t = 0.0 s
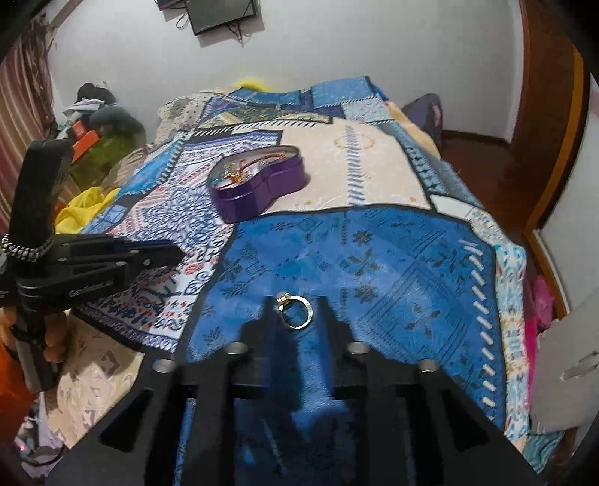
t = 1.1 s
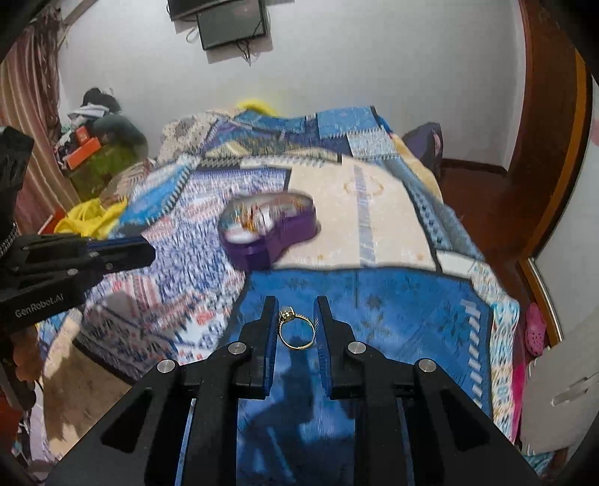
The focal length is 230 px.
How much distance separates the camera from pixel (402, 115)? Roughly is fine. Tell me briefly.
It's about 121 centimetres away.
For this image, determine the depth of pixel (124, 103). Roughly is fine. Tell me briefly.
Maybe 116 centimetres.
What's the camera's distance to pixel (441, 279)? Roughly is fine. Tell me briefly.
Pixel (441, 279) sits about 16 centimetres away.
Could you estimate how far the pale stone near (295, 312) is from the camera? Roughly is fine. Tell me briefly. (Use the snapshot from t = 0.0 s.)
Close to 13 centimetres.
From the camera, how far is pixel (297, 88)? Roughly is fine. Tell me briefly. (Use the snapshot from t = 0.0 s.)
Maybe 120 centimetres.
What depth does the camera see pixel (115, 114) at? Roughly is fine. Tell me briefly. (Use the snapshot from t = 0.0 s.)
It's 109 centimetres away.
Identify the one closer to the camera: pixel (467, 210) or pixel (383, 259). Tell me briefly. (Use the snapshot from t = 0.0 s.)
It looks like pixel (383, 259) is nearer.
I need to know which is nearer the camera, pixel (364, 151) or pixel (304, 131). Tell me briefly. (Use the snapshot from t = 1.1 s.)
It's pixel (364, 151).
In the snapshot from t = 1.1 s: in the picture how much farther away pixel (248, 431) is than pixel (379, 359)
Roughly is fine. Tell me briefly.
Pixel (248, 431) is 3 centimetres farther back.
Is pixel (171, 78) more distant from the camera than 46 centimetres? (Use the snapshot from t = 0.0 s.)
yes
